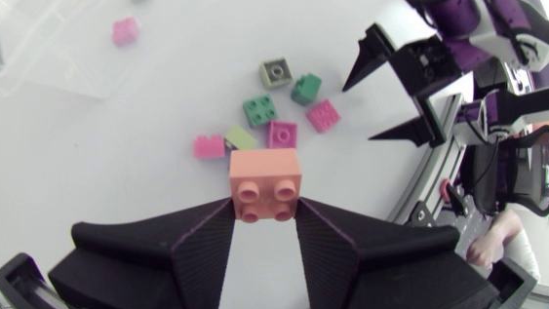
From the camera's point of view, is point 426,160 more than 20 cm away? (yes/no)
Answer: Yes
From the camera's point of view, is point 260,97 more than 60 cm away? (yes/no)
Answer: No
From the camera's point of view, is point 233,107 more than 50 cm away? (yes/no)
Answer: No
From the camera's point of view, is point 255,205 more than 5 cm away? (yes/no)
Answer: Yes
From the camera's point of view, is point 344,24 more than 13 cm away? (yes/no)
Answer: Yes
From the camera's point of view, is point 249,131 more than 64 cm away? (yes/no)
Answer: No
